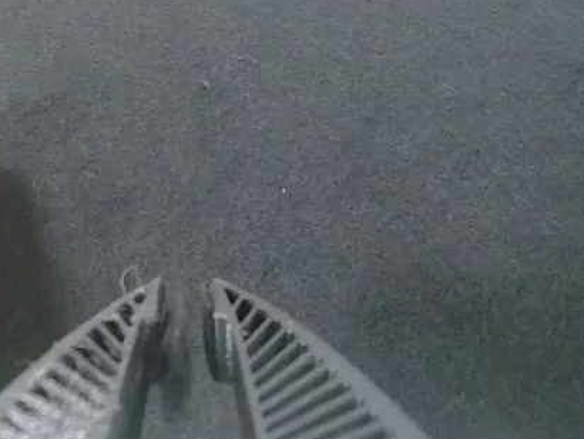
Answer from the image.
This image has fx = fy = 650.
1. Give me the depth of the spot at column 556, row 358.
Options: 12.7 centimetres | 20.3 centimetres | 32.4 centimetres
20.3 centimetres
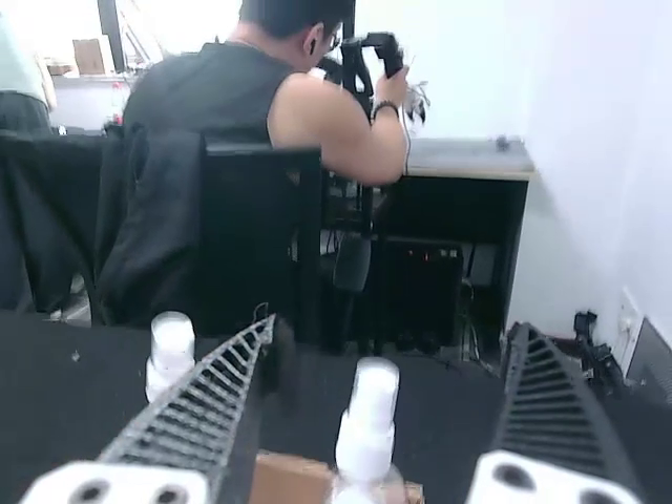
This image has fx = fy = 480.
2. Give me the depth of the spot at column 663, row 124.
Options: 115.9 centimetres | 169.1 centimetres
115.9 centimetres
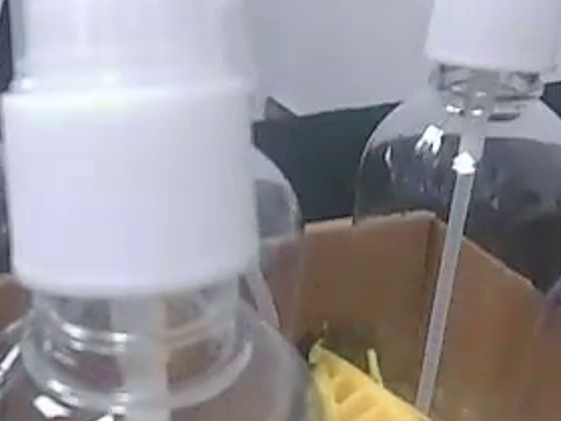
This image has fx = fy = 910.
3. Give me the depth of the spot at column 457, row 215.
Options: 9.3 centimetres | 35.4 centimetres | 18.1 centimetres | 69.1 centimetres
18.1 centimetres
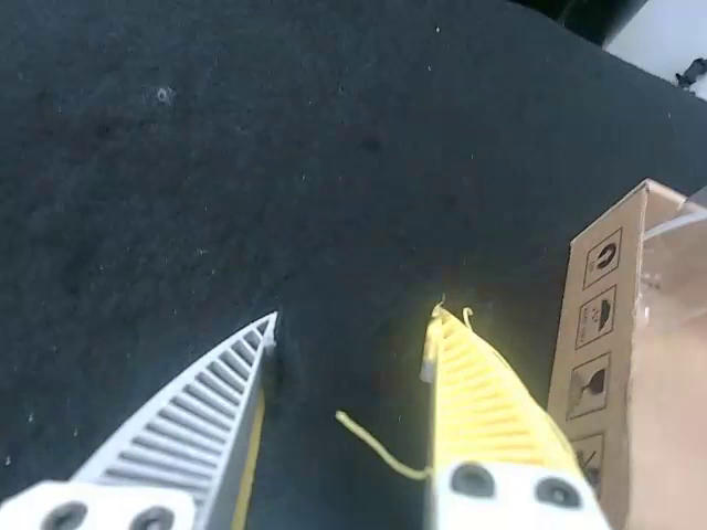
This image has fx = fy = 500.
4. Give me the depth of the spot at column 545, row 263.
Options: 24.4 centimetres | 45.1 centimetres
24.4 centimetres
